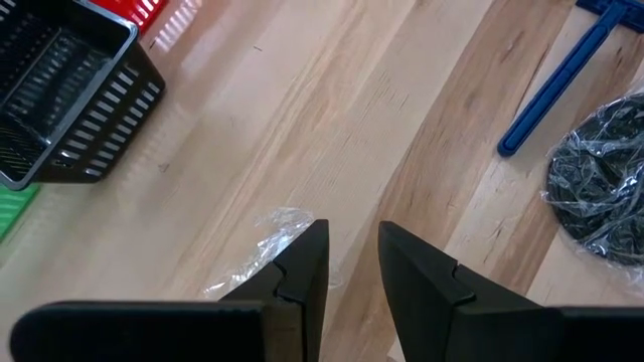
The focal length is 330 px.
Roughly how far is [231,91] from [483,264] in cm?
19.0

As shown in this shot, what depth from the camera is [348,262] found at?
0.598 ft

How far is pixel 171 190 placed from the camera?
215 millimetres

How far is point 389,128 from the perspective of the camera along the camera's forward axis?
197mm

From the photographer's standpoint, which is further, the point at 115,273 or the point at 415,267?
the point at 115,273

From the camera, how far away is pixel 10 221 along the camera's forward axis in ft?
0.750

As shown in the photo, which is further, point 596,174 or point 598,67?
point 598,67

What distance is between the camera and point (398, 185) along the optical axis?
0.616 ft

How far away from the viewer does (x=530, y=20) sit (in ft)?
0.647

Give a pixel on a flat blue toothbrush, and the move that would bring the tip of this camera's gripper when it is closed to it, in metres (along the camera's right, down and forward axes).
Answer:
(559, 80), offset (0.116, -0.074, 0.063)

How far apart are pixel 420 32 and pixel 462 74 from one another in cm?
4.0

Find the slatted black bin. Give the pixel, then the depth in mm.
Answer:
(62, 101), 248 mm

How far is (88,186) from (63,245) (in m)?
0.043

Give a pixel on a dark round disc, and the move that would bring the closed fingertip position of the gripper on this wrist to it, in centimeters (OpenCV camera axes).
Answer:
(602, 183), offset (12.3, -1.9, 4.5)

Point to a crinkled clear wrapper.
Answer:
(270, 233)

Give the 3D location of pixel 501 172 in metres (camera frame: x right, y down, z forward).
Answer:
(0.098, -0.006, 0.179)

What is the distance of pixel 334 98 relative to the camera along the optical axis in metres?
0.209

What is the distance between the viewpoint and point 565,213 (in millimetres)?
163

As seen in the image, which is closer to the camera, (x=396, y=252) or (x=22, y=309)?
(x=396, y=252)

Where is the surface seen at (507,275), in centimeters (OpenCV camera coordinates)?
(9.4, 4.7, 16.6)

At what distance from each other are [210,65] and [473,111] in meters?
0.180
